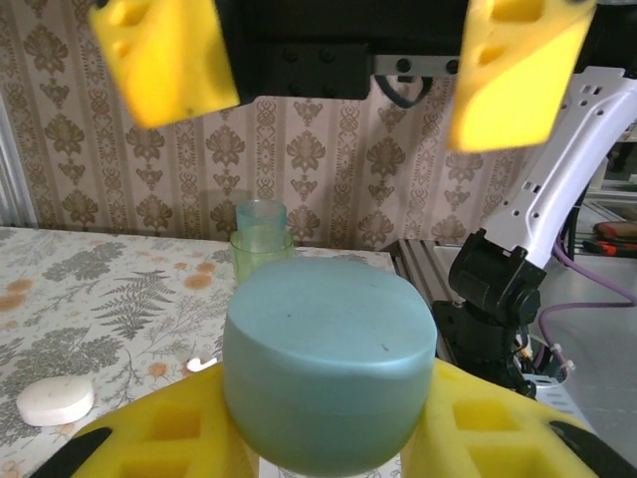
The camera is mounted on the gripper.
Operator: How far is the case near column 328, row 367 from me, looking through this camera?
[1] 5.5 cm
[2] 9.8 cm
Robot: [1] 5.5 cm
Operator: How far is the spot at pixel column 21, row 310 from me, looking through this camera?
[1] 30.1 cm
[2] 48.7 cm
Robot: [2] 48.7 cm
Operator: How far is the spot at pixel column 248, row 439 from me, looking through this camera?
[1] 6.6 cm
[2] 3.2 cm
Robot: [1] 6.6 cm
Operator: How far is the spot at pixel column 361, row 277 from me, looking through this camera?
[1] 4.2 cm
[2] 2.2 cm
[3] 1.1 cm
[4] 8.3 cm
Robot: [4] 8.3 cm
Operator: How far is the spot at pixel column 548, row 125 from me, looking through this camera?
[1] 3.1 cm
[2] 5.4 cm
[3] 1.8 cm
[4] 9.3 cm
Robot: [4] 9.3 cm
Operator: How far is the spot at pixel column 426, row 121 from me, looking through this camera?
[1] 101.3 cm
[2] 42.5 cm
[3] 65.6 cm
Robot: [3] 65.6 cm
